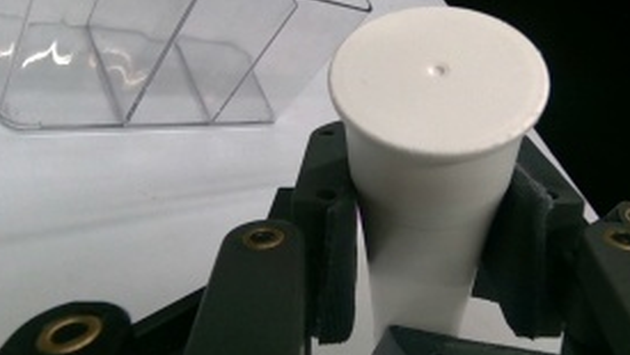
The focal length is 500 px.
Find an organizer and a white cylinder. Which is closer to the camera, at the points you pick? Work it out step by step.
Organizer: at (172, 1), depth ≈ 16.1 cm
White cylinder: at (438, 74), depth ≈ 7.6 cm
Compare the depths: 7.6 < 16.1
Answer: white cylinder
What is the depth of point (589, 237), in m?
0.075
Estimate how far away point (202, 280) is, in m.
0.193
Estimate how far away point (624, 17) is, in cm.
67.5
